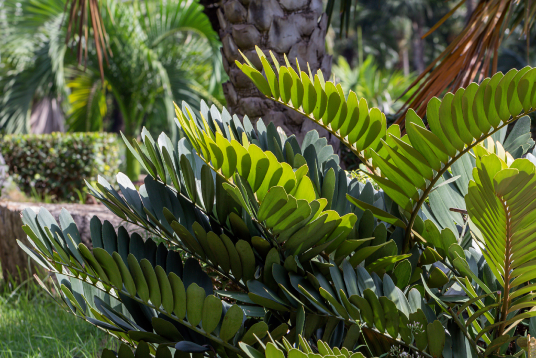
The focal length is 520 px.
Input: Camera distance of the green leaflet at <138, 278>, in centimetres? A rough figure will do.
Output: Close to 128 cm.
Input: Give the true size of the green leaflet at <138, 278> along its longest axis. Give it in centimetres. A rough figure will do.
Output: Somewhere around 13 cm.
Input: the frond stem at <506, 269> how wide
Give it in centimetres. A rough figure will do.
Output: Best guess: 1 cm.
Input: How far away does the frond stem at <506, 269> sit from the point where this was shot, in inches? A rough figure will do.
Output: Somewhere near 47 in.
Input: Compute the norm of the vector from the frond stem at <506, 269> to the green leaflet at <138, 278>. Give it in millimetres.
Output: I'd say 871 mm.
